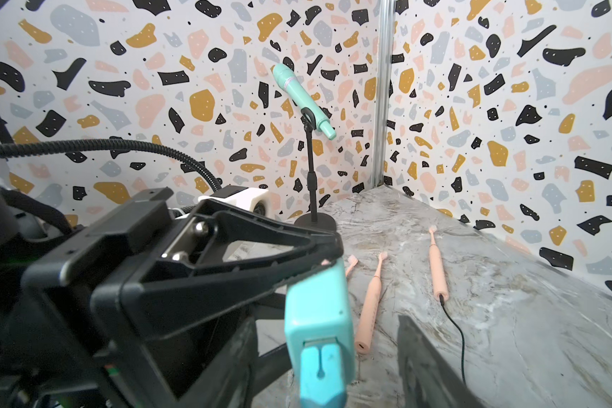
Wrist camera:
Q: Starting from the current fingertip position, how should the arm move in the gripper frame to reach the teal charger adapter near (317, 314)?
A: Left by 0.5 cm, then up by 1.3 cm, then back by 0.4 cm
